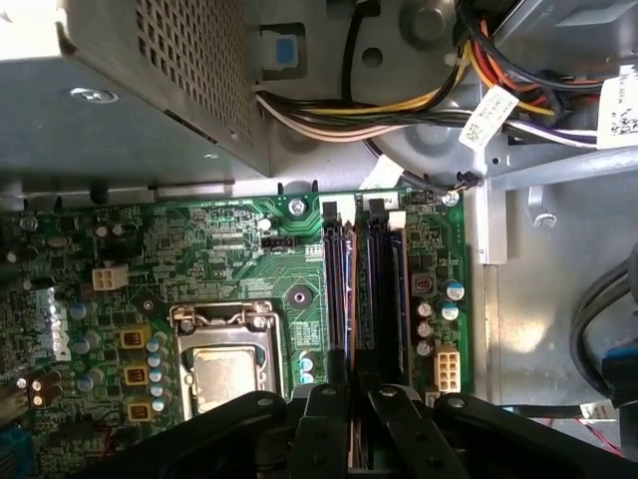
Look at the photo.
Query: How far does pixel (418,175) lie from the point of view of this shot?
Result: 19.5 cm
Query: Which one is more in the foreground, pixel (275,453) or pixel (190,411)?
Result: pixel (275,453)
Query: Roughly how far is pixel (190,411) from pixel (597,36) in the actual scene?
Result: 23.2 cm
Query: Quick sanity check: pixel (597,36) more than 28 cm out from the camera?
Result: no
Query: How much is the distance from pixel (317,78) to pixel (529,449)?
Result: 17.2 cm
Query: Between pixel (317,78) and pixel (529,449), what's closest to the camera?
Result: pixel (529,449)
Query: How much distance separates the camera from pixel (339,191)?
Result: 19.3 cm
